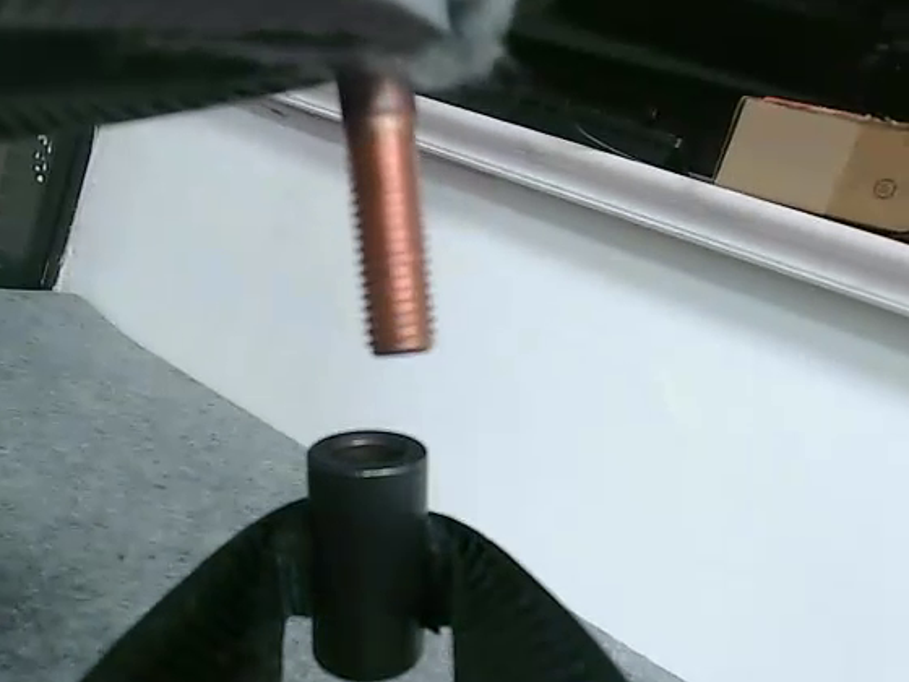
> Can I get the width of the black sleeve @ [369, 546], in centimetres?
1.9
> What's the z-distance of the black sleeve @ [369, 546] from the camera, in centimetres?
11.3
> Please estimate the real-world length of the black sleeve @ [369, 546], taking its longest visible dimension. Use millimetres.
40
